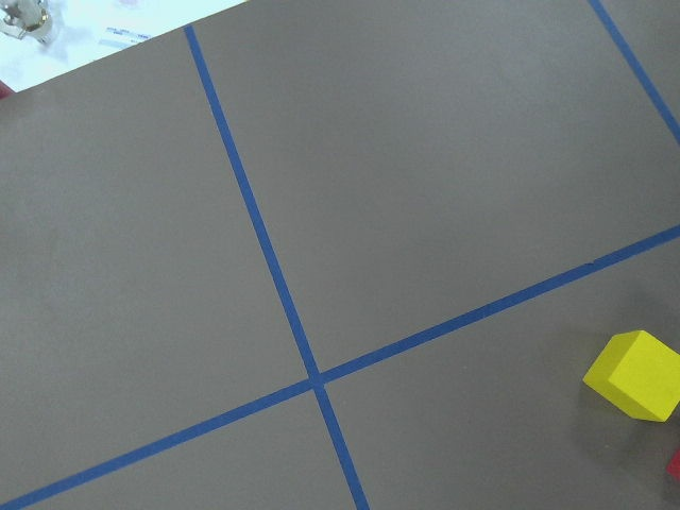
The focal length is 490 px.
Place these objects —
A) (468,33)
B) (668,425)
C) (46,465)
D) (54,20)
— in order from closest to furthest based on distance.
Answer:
(668,425)
(46,465)
(468,33)
(54,20)

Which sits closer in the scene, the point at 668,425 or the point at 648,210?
the point at 668,425

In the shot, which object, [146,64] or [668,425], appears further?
[146,64]

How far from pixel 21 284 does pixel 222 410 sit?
237mm

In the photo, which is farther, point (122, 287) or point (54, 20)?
point (54, 20)

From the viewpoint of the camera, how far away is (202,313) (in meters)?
0.459

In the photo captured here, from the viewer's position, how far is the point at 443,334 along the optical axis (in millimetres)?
438

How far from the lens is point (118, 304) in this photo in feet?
1.532

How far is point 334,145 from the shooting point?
48.9cm

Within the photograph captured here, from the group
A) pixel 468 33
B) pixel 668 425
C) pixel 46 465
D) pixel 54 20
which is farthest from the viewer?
pixel 54 20

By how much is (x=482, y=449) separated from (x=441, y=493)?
50mm

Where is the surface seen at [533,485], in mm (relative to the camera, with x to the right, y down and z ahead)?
(160, 188, 405)

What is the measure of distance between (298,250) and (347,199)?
69mm

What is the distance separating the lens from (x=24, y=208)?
0.498 meters

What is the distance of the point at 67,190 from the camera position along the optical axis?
49.9 centimetres

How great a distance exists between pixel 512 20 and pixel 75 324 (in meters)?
0.528

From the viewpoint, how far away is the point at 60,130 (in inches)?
20.35

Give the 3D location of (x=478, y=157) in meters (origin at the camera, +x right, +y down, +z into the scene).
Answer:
(0.133, -0.096, 0.475)

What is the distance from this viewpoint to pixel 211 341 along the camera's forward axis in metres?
0.452

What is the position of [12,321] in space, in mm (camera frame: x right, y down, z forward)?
(-314, 62, 470)

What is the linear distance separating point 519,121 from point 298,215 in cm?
23.4

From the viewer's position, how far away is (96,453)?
43.6 centimetres

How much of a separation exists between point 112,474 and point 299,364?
0.618 ft
